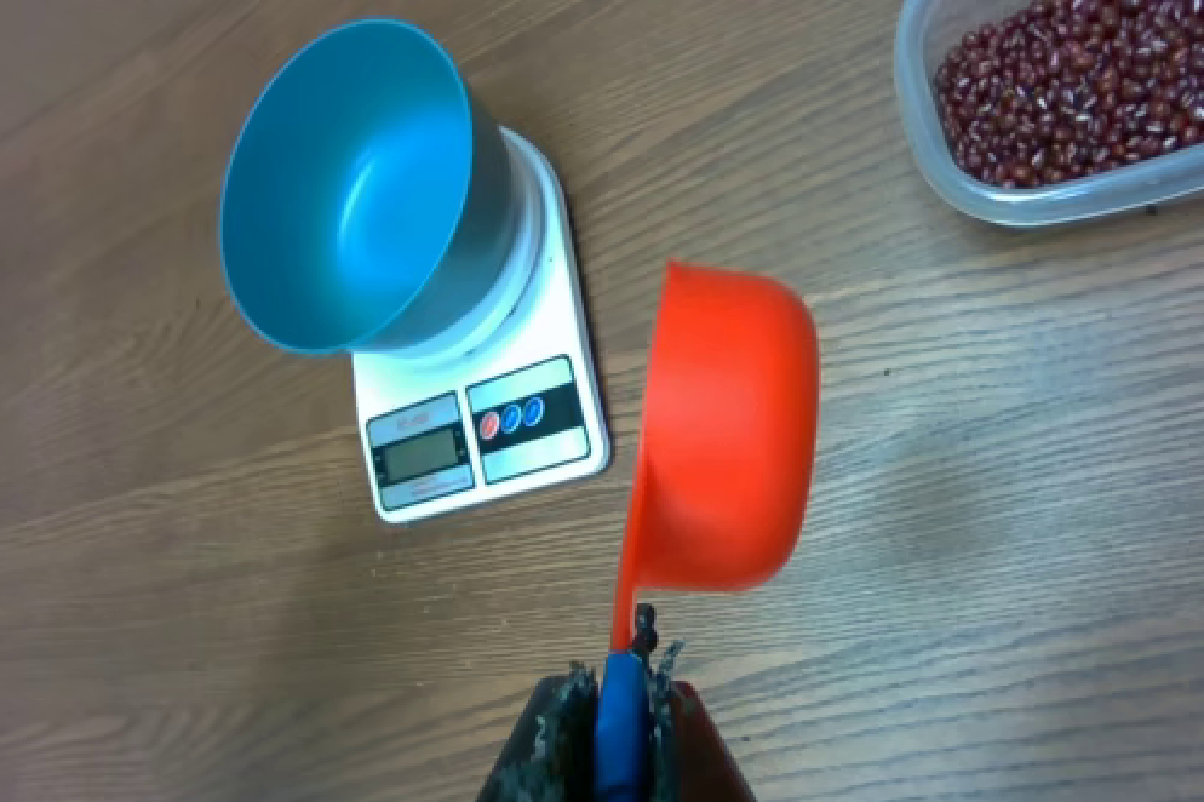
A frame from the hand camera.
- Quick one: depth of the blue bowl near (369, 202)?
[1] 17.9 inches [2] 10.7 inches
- [1]
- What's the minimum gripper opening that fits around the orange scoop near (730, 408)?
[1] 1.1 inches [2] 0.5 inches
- [1]
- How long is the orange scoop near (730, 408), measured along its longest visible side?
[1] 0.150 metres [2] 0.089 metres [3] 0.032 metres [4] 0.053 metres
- [4]
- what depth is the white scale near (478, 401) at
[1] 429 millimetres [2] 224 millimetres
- [1]
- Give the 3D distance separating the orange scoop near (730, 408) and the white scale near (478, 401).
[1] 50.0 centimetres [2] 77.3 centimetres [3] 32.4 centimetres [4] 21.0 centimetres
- [3]
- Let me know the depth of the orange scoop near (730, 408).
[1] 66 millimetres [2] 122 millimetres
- [2]
